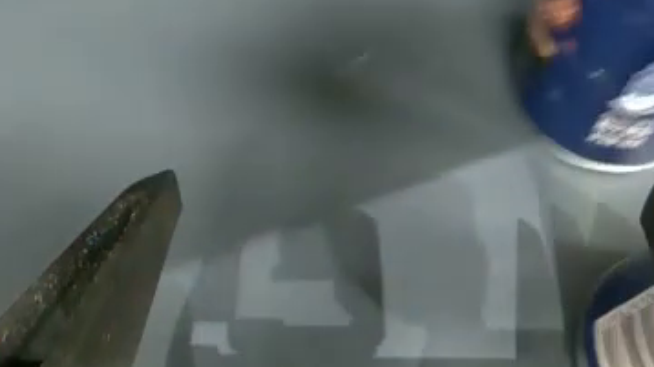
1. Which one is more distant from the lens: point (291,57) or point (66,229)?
Out of point (291,57) and point (66,229), the one further from the camera is point (291,57).
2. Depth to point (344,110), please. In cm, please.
The distance between the camera and point (344,110) comes out to 20.3 cm.
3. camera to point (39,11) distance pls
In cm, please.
The camera is separated from point (39,11) by 22.5 cm.
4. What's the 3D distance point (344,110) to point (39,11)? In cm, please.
The Euclidean distance from point (344,110) to point (39,11) measures 11.7 cm.
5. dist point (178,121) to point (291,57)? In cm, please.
The segment joining point (178,121) and point (291,57) has a length of 4.5 cm.
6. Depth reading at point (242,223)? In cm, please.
Point (242,223) sits 18.3 cm from the camera.
